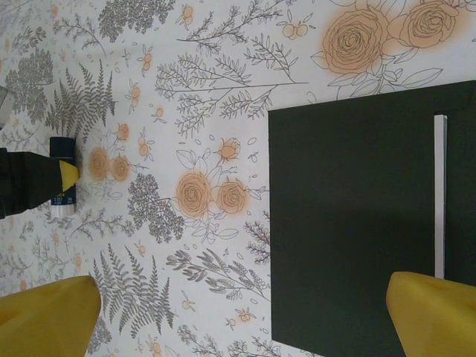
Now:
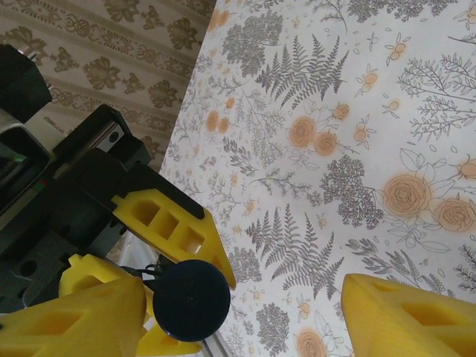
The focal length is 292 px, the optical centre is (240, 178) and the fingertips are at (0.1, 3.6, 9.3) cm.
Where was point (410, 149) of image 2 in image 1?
[182, 148]
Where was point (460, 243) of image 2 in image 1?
[242, 222]
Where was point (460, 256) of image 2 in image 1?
[246, 234]
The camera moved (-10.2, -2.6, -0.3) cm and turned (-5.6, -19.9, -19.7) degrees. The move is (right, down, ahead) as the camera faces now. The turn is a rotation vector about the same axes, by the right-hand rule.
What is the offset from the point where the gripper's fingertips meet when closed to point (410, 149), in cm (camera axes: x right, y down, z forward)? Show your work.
Match in image 1: (182, 148)
Lens distortion: small
Corrected for the turn = (182, 148) rotated by (5.6, 19.9, 19.7) degrees = (301, 119)
Shift in x = 301 - 410 = -109 px
Pixels from centre = 301 - 240 = 61 px
Depth = (focal length * move right - pixels from centre * move ahead) / shift = (292 * (-10.2) - 61 * (-0.3)) / (-109) = (-2978.4 - (-18.3)) / (-109) = -2960.1 / (-109) = 27.2 cm
Right of the camera: about 16.1 cm
Down from the camera: about -2.8 cm
Offset = (right, down, depth) - fingertips = (16.1, -2.8, 27.2) - (0.1, 3.6, 9.3) = (16.0, -6.4, 17.9) cm
Would closing now pinch that exact spot? no
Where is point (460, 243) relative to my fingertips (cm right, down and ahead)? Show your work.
Match in image 1: (242, 222)
Lens distortion: small
Corrected for the turn = (242, 222) rotated by (5.6, 19.9, 19.7) degrees = (334, 211)
Shift in x = 334 - 460 = -126 px
Pixels from centre = 334 - 240 = 94 px
Depth = (focal length * move right - pixels from centre * move ahead) / shift = (292 * (-10.2) - 94 * (-0.3)) / (-126) = (-2978.4 - (-28.2)) / (-126) = -2950.2 / (-126) = 23.4 cm
Right of the camera: about 17.9 cm
Down from the camera: about 5.3 cm
Offset = (right, down, depth) - fingertips = (17.9, 5.3, 23.4) - (0.1, 3.6, 9.3) = (17.8, 1.7, 14.1) cm
Would closing now pinch that exact spot? no
